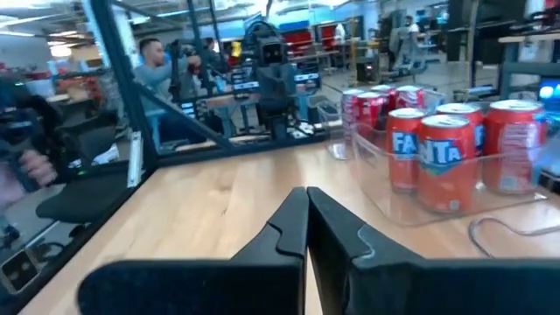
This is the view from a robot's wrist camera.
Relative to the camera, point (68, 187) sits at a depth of 0.755 meters.
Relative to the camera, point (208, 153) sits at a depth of 0.770 meters.
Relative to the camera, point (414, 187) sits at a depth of 0.399 meters.
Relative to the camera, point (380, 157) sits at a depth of 0.383 meters.
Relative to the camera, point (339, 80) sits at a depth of 5.067 meters.
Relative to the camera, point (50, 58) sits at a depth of 3.901 meters.
